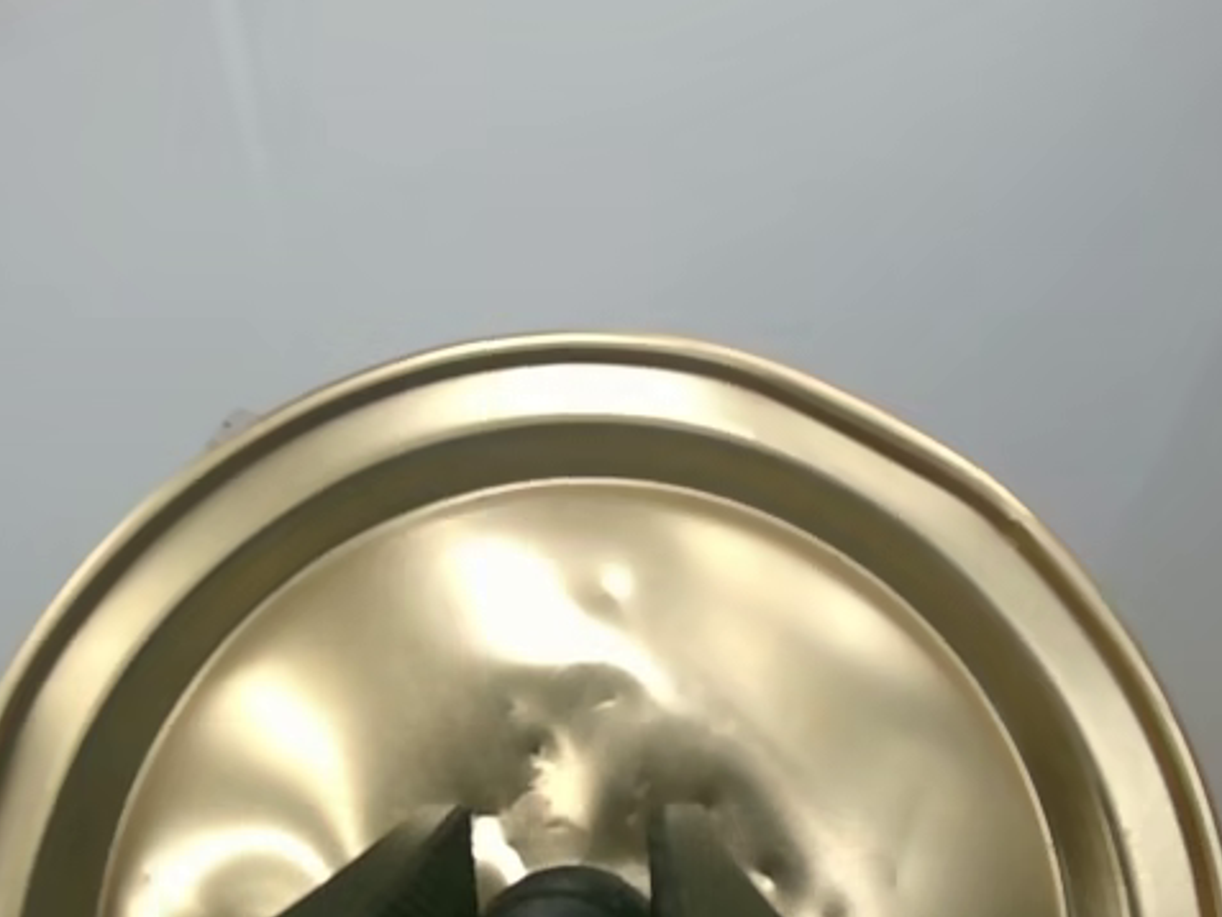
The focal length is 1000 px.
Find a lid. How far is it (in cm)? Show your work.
Location: (562, 585)
Endpoints: (8, 674), (1207, 807)
Span in pixels = sqrt((1207 - 8)**2 + (807 - 674)**2) = 1206 px
Actual span ~ 15.4 cm
Distance = focal length * actual span / span in pixels = 1000 * 15.4 / 1206 = 12.8 cm
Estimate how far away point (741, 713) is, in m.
0.139
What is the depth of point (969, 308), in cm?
46.5
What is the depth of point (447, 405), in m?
0.135
